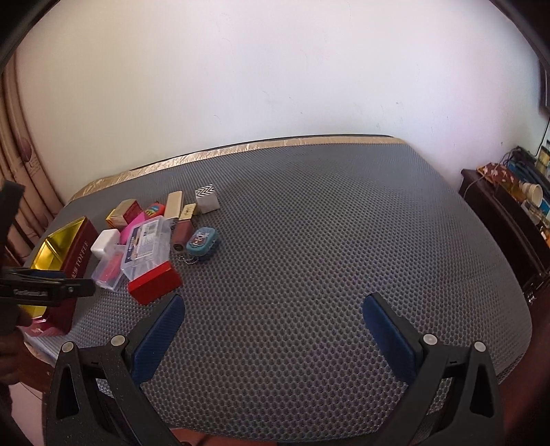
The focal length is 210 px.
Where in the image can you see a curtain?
[20, 164]

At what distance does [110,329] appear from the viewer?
0.616ft

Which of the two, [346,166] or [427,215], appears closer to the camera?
[427,215]

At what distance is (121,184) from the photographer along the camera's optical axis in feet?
1.611

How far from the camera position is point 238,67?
0.385m

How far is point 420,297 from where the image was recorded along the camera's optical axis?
0.170 m

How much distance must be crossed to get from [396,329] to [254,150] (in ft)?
1.446

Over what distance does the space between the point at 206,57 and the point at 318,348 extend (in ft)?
1.934

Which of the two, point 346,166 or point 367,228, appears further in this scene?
point 346,166

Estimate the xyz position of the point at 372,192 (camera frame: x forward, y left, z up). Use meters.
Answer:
(0.288, -0.148, 0.060)

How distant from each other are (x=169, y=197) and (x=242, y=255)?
183 mm

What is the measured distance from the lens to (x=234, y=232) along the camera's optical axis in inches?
10.75

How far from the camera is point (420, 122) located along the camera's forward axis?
0.439 meters

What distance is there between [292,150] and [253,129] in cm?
16.6

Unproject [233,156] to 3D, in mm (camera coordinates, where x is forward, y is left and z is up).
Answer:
(433, 85, 164)

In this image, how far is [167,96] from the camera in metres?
0.426

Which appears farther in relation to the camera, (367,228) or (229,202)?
(229,202)

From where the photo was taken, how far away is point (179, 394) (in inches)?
5.46
